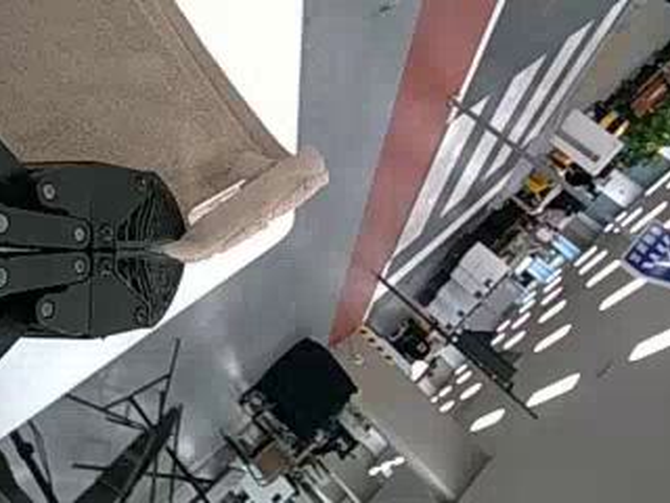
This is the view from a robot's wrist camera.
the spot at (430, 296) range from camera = 9205 millimeters.
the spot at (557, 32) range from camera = 4047 millimeters.
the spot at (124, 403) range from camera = 2772 millimeters.
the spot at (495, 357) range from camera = 4880 millimeters.
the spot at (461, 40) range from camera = 2744 millimeters.
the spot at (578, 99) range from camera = 6986 millimeters.
